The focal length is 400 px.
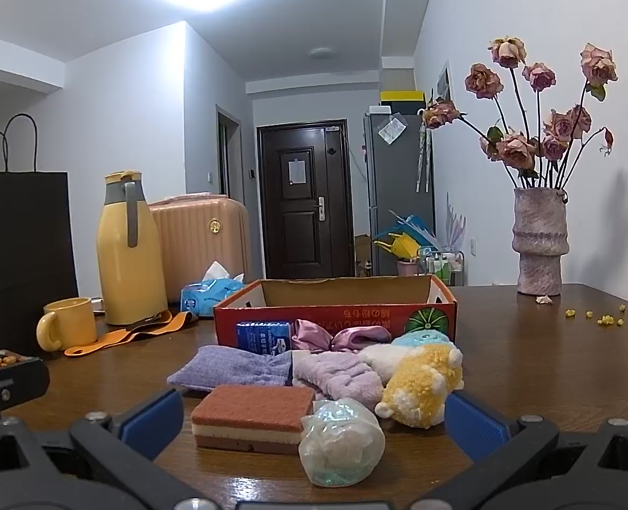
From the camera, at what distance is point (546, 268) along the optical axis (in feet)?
2.59

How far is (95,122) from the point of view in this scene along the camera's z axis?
3115mm

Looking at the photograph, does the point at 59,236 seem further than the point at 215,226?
No

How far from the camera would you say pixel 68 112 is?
3142mm

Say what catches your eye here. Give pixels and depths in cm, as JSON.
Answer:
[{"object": "brown sponge", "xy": [253, 416], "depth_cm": 31.2}, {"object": "lilac towel", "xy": [339, 376], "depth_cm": 36.2}, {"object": "lavender pouch", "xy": [229, 367], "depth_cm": 42.0}, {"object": "translucent squishy ball", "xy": [342, 443], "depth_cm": 24.8}, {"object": "yellow-white plush", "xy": [423, 384], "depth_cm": 32.1}, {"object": "blue tissue packet", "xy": [264, 335], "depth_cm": 50.6}]

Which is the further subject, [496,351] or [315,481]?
[496,351]

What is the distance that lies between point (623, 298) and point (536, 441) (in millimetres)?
942

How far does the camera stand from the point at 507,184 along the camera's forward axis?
1546mm

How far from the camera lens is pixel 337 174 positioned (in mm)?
5176

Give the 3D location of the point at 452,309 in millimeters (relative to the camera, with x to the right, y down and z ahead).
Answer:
(182, 69, 500)

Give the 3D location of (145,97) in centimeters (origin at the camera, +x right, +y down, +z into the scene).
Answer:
(-142.6, -138.0, 305.0)

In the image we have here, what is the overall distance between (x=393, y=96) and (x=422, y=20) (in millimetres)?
787

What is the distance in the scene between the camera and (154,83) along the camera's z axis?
303.1 centimetres

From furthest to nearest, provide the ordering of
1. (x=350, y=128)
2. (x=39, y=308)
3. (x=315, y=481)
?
(x=350, y=128)
(x=39, y=308)
(x=315, y=481)

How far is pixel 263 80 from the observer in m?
4.85

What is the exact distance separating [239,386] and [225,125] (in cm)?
434.0

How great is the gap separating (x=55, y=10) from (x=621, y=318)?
3665 millimetres

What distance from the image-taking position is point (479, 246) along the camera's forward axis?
2044 millimetres
